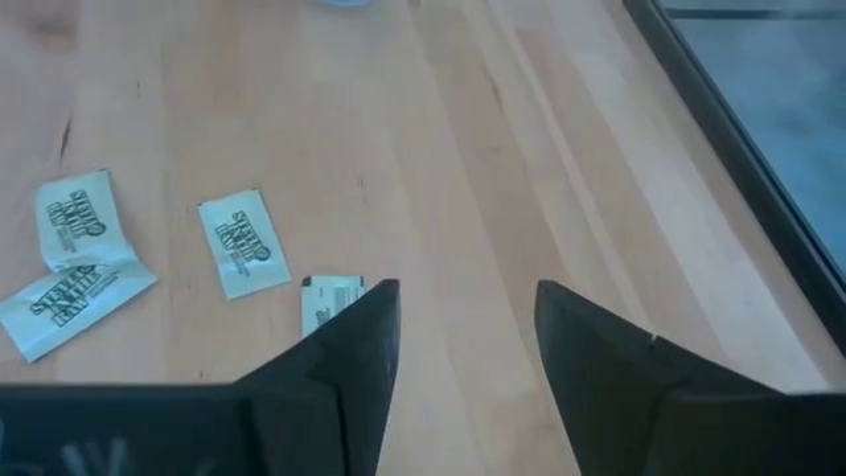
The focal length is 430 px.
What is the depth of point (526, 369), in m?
0.249
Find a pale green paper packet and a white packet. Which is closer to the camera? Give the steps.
Pale green paper packet: at (242, 238), depth ≈ 24.4 cm
White packet: at (81, 233), depth ≈ 21.9 cm
Compare the depths: 21.9 < 24.4
Closer to the camera: white packet
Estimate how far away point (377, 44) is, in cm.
33.6
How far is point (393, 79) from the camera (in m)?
0.323
